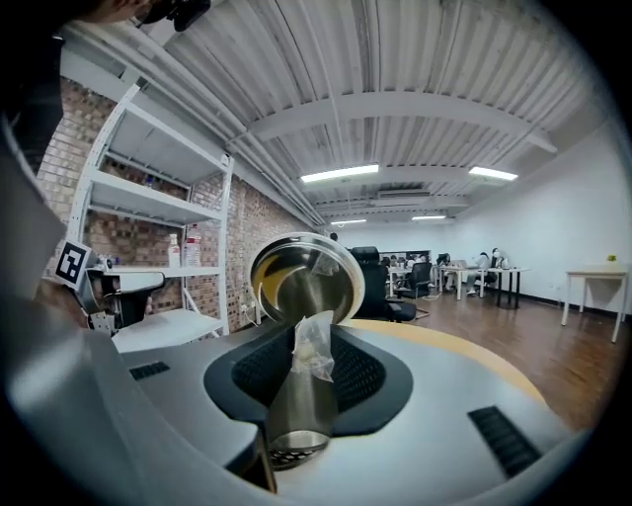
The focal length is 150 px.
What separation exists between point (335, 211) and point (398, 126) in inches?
110.36

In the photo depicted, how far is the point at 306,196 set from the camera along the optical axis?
3.790 meters

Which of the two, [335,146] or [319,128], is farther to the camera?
[335,146]

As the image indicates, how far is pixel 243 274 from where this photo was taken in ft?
6.496

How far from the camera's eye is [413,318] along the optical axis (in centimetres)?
136.1

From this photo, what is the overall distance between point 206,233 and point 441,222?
214.72 inches

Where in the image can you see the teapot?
(297,282)

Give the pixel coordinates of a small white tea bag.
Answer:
(314, 347)

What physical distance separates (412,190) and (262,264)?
401.0 centimetres

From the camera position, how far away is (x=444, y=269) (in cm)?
306.3

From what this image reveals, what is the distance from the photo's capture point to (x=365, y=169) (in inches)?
71.39

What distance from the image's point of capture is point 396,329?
22.07 inches

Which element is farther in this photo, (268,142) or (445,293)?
(445,293)

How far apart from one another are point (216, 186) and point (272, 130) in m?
0.929

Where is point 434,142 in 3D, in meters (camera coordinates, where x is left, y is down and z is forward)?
(-1.879, -1.724, 1.649)

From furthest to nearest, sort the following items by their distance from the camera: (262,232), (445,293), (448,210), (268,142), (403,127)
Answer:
(448,210)
(445,293)
(262,232)
(268,142)
(403,127)

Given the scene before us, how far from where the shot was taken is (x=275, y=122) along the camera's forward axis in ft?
4.530

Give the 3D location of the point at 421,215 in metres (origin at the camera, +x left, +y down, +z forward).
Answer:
(-3.129, -1.082, 3.812)

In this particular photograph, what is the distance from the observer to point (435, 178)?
2.279 m
